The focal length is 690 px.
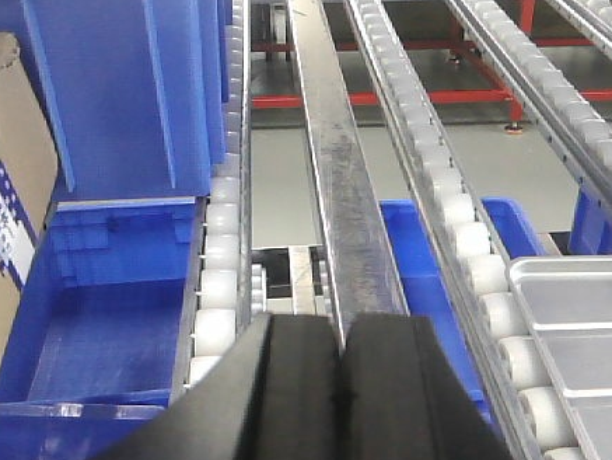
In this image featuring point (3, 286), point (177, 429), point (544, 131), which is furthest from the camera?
point (544, 131)

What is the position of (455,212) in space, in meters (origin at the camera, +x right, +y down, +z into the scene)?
(0.106, -0.013, 0.488)

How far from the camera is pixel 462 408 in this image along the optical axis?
9.1 cm

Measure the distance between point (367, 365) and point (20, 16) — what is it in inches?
14.45

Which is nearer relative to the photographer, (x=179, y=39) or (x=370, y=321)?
(x=370, y=321)

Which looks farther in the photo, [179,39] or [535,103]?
[535,103]

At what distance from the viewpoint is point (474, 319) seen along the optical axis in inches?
16.04

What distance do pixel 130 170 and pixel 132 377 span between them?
64.7 cm

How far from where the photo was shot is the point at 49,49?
1.334 feet

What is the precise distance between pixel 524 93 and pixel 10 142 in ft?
1.62

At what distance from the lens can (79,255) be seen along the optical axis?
113.5cm

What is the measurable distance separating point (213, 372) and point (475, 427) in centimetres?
3.6

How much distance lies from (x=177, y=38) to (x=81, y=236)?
2.510 feet

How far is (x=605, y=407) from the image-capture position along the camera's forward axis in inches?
13.28

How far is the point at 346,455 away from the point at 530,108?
2.088ft

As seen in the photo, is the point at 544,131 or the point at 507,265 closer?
the point at 507,265

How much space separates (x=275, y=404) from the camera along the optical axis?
0.313ft

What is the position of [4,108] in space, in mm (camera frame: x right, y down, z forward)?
(-160, -65, 375)

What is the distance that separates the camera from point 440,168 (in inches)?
21.02

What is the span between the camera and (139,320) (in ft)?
3.69

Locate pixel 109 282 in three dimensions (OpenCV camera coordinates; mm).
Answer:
(-322, 86, 1156)

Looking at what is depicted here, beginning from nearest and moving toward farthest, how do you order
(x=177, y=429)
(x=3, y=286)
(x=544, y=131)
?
(x=177, y=429), (x=3, y=286), (x=544, y=131)

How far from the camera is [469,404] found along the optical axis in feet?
0.30
